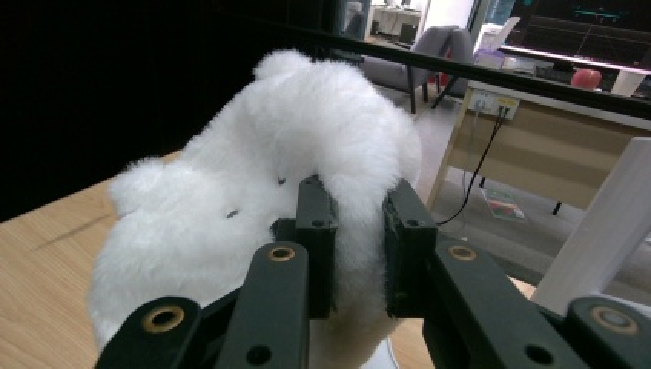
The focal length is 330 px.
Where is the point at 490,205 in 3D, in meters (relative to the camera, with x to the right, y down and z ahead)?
(0.919, 0.117, 1.844)

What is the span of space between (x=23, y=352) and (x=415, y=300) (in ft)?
1.14

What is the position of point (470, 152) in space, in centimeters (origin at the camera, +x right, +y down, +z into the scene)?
(61.2, -13.1, 139.7)

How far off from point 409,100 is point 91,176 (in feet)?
9.59

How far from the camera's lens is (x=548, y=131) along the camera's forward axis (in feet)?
4.07

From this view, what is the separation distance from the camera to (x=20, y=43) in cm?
83.3

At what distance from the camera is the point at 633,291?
55.52 inches

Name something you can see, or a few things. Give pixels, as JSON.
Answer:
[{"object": "plush toy", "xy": [254, 223]}]

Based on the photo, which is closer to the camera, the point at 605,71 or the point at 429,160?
the point at 605,71

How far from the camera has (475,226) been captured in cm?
164.9

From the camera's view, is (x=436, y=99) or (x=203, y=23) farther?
(x=436, y=99)

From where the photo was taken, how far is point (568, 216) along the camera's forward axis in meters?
1.86

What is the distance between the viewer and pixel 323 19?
1653 millimetres

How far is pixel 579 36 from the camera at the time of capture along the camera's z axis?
1.39 metres

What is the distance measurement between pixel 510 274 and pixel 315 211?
1563mm

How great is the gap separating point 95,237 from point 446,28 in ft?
11.07

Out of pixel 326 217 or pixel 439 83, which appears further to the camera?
pixel 439 83

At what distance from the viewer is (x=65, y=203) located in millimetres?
432
